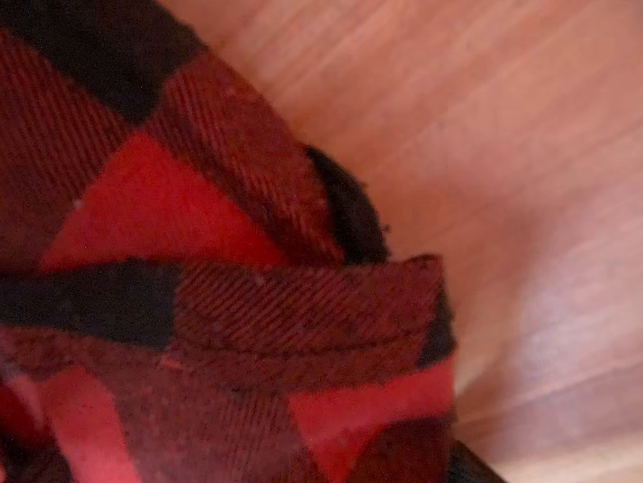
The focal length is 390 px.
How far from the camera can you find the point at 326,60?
0.079 metres

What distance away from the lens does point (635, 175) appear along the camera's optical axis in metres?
0.083

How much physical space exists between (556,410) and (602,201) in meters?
0.045

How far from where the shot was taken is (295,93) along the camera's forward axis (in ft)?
0.266

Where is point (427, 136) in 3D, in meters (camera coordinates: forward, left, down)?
(0.083, -0.020, -0.019)

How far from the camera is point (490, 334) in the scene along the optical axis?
0.310 feet

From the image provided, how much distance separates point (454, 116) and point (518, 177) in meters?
0.017

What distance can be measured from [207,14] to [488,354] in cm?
9.2

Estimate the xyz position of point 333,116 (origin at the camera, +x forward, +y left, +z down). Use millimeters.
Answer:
(82, -2, -24)

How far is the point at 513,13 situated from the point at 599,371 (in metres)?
0.071

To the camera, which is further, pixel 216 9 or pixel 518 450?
pixel 518 450

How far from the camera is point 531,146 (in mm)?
82

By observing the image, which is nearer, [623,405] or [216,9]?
[216,9]

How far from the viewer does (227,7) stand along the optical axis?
0.252 ft

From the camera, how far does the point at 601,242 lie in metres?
0.087

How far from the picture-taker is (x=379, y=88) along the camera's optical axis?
8.0 centimetres

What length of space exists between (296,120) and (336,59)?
0.013 m

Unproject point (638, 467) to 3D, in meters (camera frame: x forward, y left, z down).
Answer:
(0.102, -0.070, 0.048)

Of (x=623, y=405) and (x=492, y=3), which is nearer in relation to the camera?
(x=492, y=3)

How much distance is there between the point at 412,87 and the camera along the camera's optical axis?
0.263 feet

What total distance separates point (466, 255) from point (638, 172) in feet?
0.103
